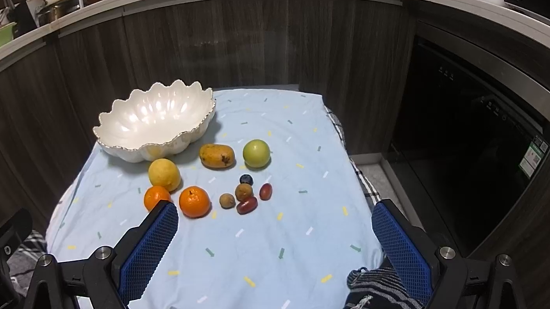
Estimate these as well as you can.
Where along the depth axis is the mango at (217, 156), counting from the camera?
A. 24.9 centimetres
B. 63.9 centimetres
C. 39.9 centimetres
C
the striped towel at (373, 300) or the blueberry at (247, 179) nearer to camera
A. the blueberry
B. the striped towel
B
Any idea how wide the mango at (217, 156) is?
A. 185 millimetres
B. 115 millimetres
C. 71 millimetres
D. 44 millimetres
D
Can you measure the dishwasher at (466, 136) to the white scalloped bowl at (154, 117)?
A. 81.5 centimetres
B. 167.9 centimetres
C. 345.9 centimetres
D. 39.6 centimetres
A
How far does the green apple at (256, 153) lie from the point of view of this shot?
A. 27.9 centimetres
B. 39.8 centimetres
B
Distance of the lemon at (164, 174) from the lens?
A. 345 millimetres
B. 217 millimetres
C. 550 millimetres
A
